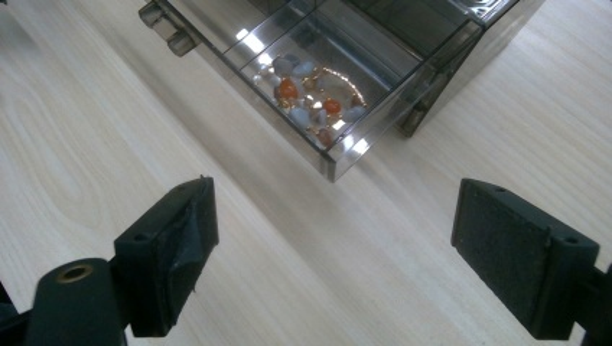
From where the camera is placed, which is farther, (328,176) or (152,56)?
(152,56)

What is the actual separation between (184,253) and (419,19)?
14.2cm

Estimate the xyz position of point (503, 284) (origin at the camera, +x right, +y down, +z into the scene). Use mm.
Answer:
(50, 28, 78)

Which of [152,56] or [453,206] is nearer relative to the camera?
[453,206]

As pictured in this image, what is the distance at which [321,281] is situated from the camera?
0.640 ft

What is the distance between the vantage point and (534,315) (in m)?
0.069

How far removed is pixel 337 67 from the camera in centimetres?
15.9

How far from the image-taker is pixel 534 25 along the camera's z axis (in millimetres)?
262

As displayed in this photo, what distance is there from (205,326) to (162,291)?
0.139 metres

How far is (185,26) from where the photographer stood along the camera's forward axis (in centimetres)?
14.7

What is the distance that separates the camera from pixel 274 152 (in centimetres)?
22.3

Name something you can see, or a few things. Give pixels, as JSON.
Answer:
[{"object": "bracelet", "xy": [315, 97]}]

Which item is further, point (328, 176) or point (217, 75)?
point (217, 75)

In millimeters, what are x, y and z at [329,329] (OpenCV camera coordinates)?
(15, 93, 186)

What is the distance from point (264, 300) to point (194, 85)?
166 millimetres

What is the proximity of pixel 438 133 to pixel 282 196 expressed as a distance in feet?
0.401

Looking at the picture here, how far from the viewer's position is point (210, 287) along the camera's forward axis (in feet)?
0.636

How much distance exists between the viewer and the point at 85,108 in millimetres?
236
